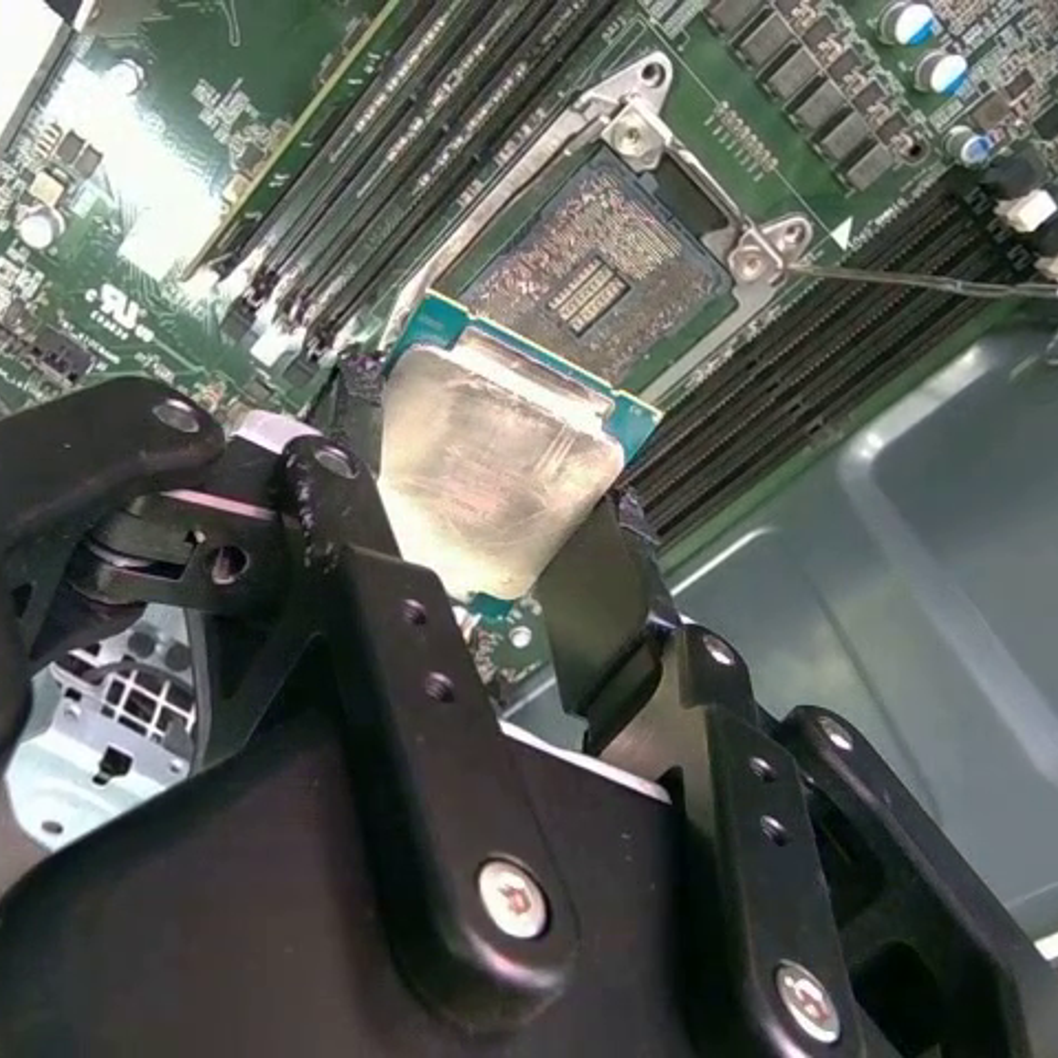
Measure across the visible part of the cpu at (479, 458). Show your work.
Actual size ≈ 4.1 cm
Edges: (382, 403), (583, 518)
Size in the image = √((583 - 382)² + (518 - 403)²) = 232 px
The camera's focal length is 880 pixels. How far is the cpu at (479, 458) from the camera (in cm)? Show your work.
Distance from the camera = focal length · actual size / size in the image = 880 · 4.1 / 232 = 15.6 cm
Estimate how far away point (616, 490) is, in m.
0.153
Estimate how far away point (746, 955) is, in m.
0.068
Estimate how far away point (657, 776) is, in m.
0.099
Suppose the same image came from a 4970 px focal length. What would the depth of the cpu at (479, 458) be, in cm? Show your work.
Distance from the camera = focal length · actual size / size in the image = 4970 · 4.1 / 232 = 87.8 cm
